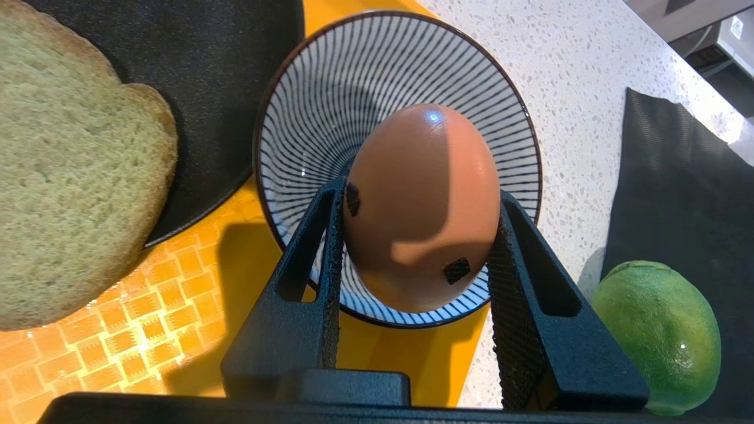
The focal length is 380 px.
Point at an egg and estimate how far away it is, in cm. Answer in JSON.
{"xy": [422, 189], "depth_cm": 8.9}
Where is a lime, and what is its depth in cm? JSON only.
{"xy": [652, 310], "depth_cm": 20.7}
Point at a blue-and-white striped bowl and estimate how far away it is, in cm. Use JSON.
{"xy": [389, 60], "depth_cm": 15.6}
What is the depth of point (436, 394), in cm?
17.6
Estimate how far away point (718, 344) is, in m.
0.206
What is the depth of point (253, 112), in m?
0.160
